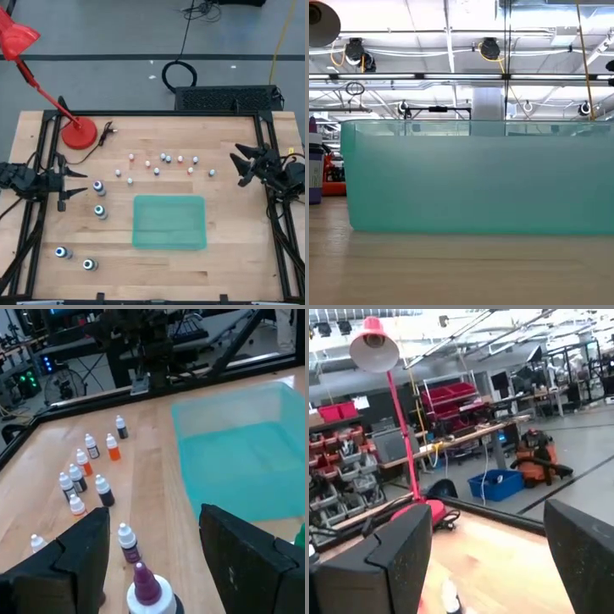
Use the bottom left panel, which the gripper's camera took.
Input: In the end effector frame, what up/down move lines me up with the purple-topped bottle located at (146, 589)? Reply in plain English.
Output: Just 2.2 inches down.
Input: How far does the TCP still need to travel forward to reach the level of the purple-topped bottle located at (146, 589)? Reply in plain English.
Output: Roughly 0.7 inches ahead of the tips.
